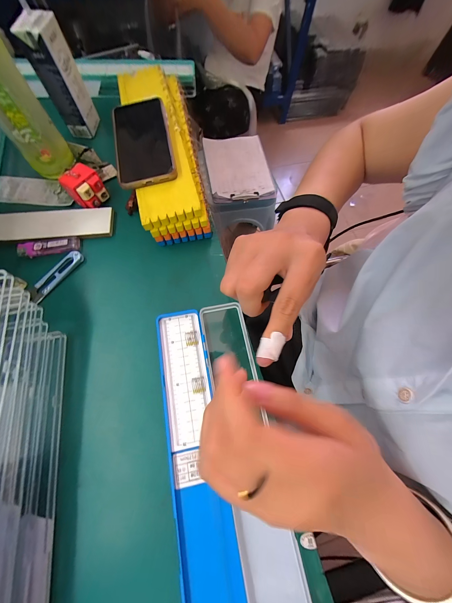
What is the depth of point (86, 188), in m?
0.32
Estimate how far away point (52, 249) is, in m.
0.31
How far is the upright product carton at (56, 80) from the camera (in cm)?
35.3
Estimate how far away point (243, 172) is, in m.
0.77
